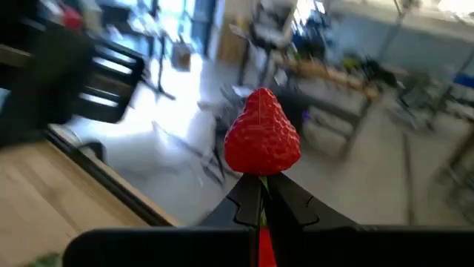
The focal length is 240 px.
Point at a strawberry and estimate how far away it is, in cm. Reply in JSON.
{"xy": [262, 137], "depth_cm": 9.4}
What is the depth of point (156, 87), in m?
3.33
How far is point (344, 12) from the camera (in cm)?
378.6
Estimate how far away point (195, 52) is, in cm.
471.5
